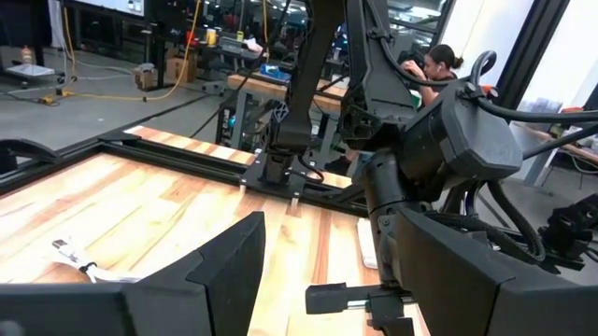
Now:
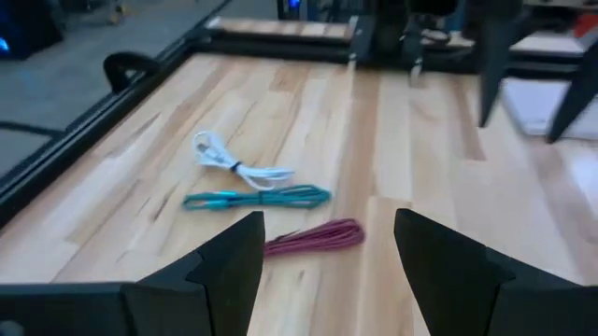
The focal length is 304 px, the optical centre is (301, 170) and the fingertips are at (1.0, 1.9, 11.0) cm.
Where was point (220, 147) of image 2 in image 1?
[80, 247]
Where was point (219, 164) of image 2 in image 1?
[70, 263]
